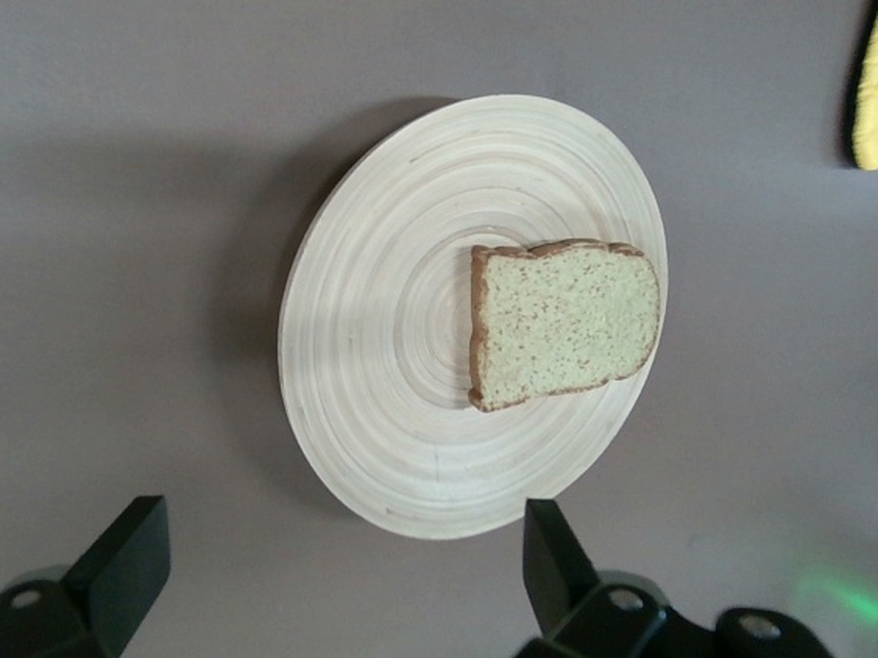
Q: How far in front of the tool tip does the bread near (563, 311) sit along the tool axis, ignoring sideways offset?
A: Approximately 10.8 inches.
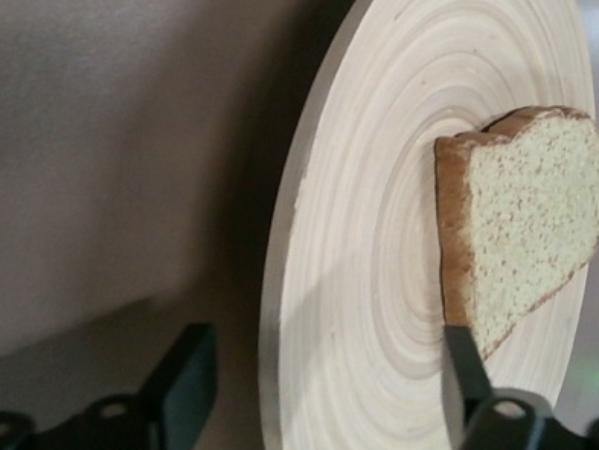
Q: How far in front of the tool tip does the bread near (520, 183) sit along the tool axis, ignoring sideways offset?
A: Approximately 6.1 inches.
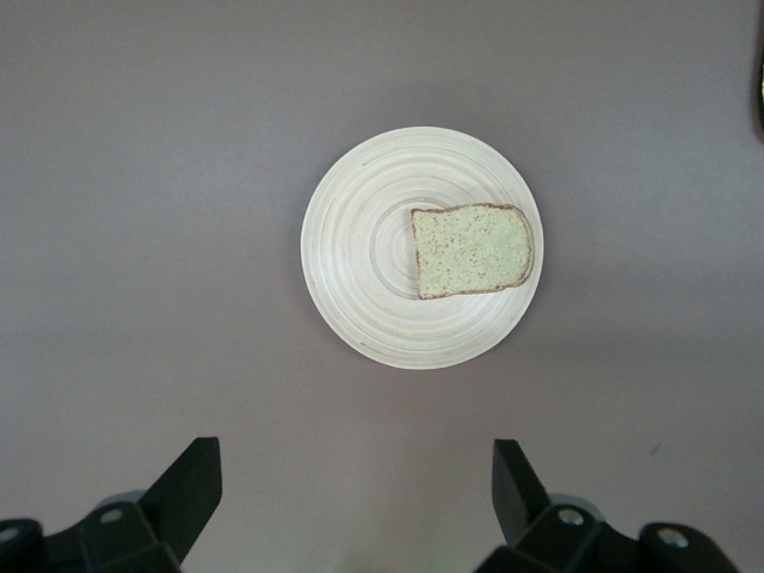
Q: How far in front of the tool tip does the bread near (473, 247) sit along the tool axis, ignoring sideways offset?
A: Approximately 16.6 inches.
